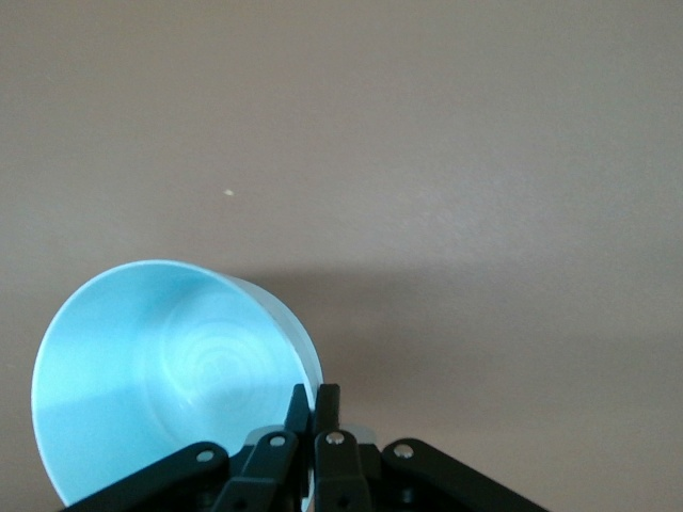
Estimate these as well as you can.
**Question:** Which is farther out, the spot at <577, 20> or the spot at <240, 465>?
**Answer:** Of the spot at <577, 20> and the spot at <240, 465>, the one sitting further away is the spot at <577, 20>.

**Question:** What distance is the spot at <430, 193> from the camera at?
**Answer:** Seen from the camera, the spot at <430, 193> lies at a depth of 28 cm.

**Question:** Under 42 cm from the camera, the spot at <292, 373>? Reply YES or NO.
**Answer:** YES

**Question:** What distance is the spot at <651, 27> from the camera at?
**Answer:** Looking through the camera, the spot at <651, 27> is about 27 cm away.

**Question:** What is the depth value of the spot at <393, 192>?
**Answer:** From the viewpoint of this photo, the spot at <393, 192> is 28 cm away.

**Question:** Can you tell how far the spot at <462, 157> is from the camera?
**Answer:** From where the picture was taken, the spot at <462, 157> is about 28 cm away.

